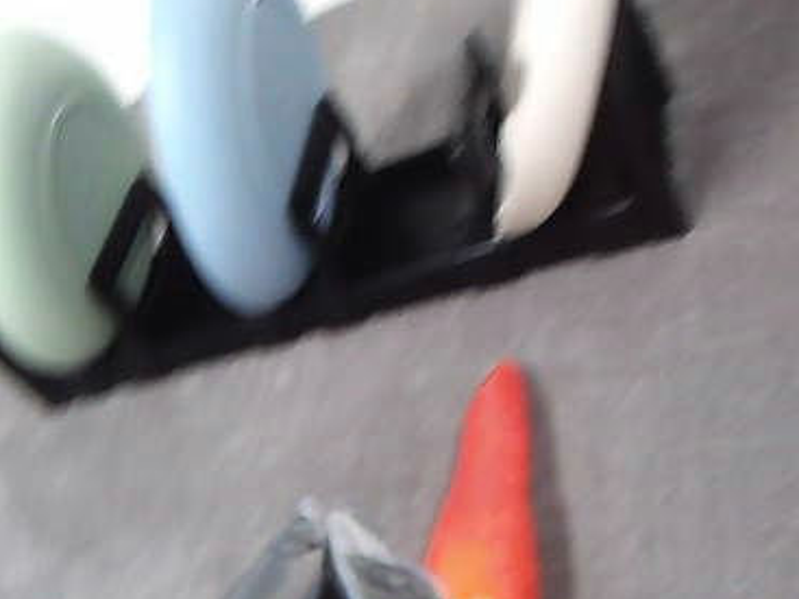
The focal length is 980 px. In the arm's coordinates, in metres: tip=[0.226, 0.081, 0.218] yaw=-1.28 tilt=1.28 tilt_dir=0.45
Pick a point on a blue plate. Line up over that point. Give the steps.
Blue plate: at (236, 92)
Where the gripper would land: below the image
Offset right in the image ≈ -0.074 m
Offset up in the image ≈ 0.306 m
Image right, in the arm's axes = (cos(yaw), sin(yaw)) = (cos(-1.28), sin(-1.28)) = (0.287, -0.958)
Image up, in the arm's axes = (-sin(yaw), cos(yaw)) = (0.958, 0.287)
Move = offset right · image right + offset up · image up = -0.074 · (0.287, -0.958) + 0.306 · (0.958, 0.287) = (0.272, 0.159) m
Goal = tip + move = (0.226, 0.081) + (0.272, 0.159) = (0.498, 0.240) m
Distance to move = √(0.272² + 0.159²) = 0.315 m
Lined up before moving (within 0.02 m)? 0.315 ≥ 0.02, so no
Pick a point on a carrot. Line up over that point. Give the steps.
Carrot: at (482, 549)
Where the gripper would land: below the image
Offset right in the image ≈ -0.032 m
Offset up in the image ≈ 0.134 m
Image right, in the arm's axes = (cos(yaw), sin(yaw)) = (cos(-1.28), sin(-1.28)) = (0.287, -0.958)
Image up, in the arm's axes = (-sin(yaw), cos(yaw)) = (0.958, 0.287)
Move = offset right · image right + offset up · image up = -0.032 · (0.287, -0.958) + 0.134 · (0.958, 0.287) = (0.119, 0.069) m
Goal = tip + move = (0.226, 0.081) + (0.119, 0.069) = (0.345, 0.150) m
Distance to move = √(0.119² + 0.069²) = 0.138 m
Lined up before moving (within 0.02 m)? 0.138 ≥ 0.02, so no
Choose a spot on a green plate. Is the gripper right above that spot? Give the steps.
Green plate: at (46, 162)
Where the gripper would land: below the image
Offset right in the image ≈ -0.203 m
Offset up in the image ≈ 0.370 m
Image right, in the arm's axes = (cos(yaw), sin(yaw)) = (cos(-1.28), sin(-1.28)) = (0.287, -0.958)
Image up, in the arm's axes = (-sin(yaw), cos(yaw)) = (0.958, 0.287)
Move = offset right · image right + offset up · image up = -0.203 · (0.287, -0.958) + 0.370 · (0.958, 0.287) = (0.296, 0.301) m
Goal = tip + move = (0.226, 0.081) + (0.296, 0.301) = (0.522, 0.382) m
Distance to move = √(0.296² + 0.301²) = 0.422 m
Lined up (within 0.02 m)? 0.422 ≥ 0.02, so no
